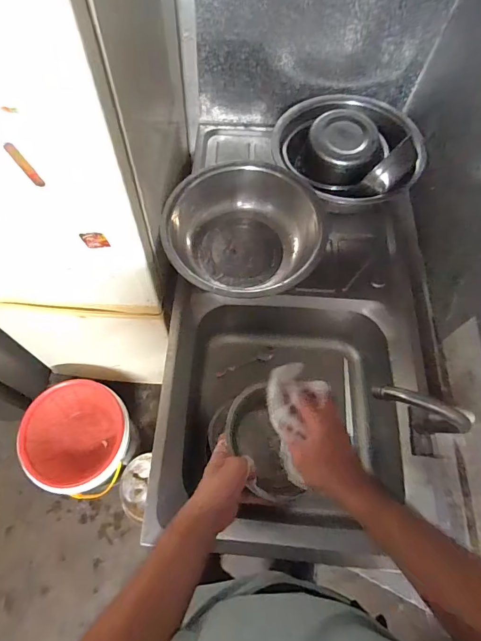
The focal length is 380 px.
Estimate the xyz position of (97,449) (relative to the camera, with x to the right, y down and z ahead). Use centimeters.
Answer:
(-46.9, 41.7, 117.4)

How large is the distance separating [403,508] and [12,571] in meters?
1.451

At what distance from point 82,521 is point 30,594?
10.60 inches

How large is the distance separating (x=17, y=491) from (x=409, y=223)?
1586 millimetres

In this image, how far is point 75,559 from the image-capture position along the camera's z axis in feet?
4.182

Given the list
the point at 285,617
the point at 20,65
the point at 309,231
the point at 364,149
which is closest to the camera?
the point at 285,617

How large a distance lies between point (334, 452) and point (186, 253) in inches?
21.21

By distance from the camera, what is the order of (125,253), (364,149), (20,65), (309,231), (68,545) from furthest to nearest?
(68,545) > (364,149) > (309,231) > (125,253) > (20,65)

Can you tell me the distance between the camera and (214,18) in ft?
2.764

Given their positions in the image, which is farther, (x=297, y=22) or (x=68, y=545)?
(x=68, y=545)

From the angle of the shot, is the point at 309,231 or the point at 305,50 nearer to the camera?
the point at 309,231

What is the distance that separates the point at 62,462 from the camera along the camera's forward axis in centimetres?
110.5

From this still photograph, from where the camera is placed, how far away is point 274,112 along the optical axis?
105.6 centimetres

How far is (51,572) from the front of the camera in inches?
49.45

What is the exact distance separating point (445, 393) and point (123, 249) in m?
0.674

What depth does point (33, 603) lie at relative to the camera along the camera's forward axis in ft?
3.985

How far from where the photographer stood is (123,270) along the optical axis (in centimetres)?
77.4

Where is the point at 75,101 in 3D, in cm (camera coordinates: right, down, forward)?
(-19.3, -25.2, 41.9)

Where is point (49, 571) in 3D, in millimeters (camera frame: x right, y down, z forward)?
(-679, 879, 1256)

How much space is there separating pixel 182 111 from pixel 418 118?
24.20 inches

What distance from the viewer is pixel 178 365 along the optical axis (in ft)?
2.512

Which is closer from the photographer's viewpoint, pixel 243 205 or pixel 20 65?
pixel 20 65

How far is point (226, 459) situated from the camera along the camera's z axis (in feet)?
1.600
